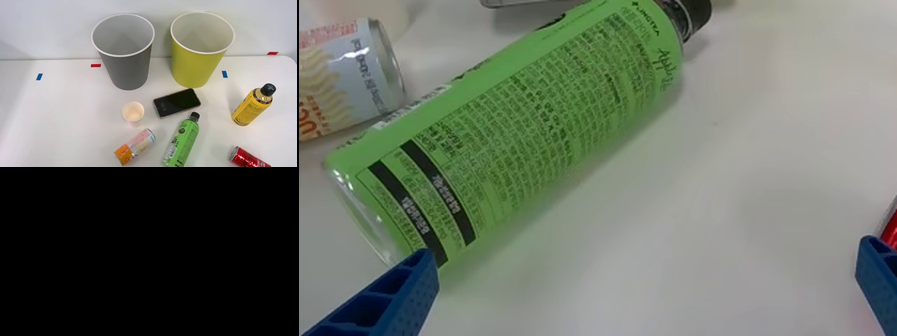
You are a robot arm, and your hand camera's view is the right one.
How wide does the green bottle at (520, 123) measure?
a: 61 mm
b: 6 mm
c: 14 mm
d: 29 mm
a
